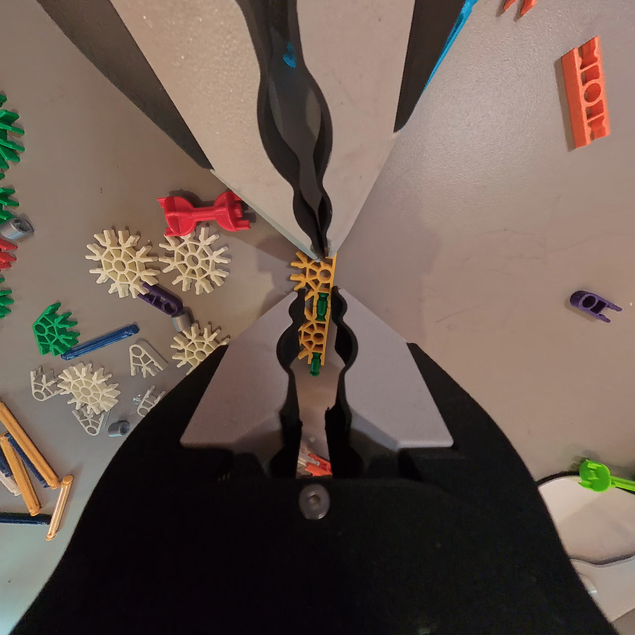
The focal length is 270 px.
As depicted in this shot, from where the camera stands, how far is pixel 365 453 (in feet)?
0.235

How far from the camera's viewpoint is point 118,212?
0.471ft

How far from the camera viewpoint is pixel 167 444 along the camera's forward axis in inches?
2.46

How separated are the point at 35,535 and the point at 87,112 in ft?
1.167

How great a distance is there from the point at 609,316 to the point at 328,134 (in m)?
0.186

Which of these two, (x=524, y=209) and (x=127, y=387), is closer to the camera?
(x=524, y=209)

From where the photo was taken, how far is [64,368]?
180 mm

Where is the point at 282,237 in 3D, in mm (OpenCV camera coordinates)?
(-19, -43, 145)

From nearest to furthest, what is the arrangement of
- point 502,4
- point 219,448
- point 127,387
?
point 219,448 → point 502,4 → point 127,387

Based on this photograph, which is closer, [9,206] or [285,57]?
[285,57]

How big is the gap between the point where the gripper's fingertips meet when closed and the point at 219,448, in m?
0.104

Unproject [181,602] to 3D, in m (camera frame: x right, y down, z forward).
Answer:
(-0.020, 0.041, 0.038)

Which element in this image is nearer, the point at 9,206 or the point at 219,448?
the point at 219,448

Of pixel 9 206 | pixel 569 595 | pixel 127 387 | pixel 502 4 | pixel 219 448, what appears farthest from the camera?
pixel 127 387

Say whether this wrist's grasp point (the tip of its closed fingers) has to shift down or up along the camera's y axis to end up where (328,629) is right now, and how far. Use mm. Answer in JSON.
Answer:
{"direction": "down", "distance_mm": 58}

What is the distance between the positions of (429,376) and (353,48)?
8.6 cm

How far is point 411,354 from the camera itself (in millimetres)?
90

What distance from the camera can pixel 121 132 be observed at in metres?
0.131

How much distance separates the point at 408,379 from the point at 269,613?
5.9 centimetres

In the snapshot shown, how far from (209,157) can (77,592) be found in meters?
0.098

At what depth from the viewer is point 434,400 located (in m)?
0.074

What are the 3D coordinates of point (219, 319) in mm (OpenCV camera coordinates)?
(-60, 1, 163)

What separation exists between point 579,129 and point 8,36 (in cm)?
25.7

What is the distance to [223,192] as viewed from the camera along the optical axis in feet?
0.424

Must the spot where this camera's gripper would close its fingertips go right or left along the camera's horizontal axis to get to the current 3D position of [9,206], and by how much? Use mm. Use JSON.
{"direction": "left", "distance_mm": 167}

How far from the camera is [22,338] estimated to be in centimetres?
17.3

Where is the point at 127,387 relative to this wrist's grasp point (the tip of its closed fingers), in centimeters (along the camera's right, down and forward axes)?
(-13.1, 6.3, 3.1)
